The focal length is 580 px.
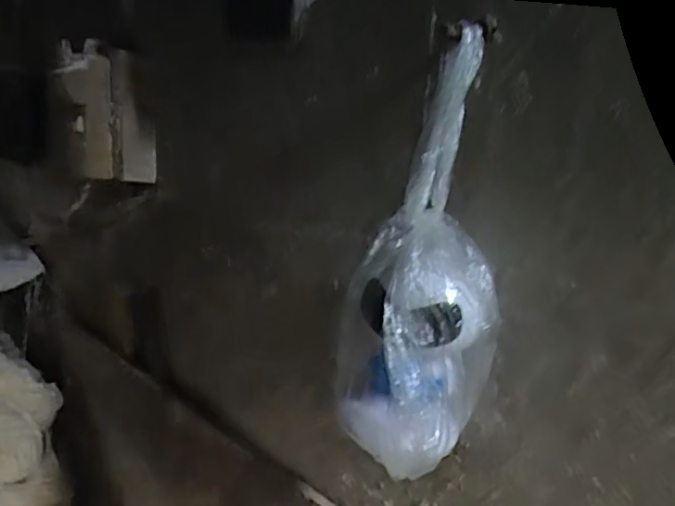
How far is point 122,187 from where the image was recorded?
636 mm

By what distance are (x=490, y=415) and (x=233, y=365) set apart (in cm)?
27.7

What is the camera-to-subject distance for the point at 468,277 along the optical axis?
307 mm

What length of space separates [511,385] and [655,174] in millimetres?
141

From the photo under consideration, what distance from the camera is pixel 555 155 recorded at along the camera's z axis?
1.012ft

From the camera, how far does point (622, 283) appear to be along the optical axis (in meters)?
0.285

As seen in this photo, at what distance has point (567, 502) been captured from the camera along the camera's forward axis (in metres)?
0.321

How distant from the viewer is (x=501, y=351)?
0.342 meters

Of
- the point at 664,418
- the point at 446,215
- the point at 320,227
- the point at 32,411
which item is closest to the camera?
the point at 664,418

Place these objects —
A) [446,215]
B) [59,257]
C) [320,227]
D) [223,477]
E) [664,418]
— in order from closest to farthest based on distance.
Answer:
[664,418], [446,215], [320,227], [223,477], [59,257]

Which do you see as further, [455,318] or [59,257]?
[59,257]

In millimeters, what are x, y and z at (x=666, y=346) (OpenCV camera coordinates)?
(158, 45, 276)

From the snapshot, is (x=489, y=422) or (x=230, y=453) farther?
(x=230, y=453)

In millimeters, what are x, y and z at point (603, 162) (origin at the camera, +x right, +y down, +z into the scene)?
(133, -45, 289)

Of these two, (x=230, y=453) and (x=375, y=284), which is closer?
(x=375, y=284)

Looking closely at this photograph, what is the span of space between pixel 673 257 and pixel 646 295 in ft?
0.071

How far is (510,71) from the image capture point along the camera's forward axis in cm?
32.2

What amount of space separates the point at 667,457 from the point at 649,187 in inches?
5.19

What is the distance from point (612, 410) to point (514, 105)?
0.560 ft

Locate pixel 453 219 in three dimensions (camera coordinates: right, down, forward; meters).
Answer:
(0.066, -0.019, 0.328)

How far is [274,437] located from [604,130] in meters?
0.371

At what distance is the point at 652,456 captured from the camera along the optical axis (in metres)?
0.286

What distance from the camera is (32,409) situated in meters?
0.736
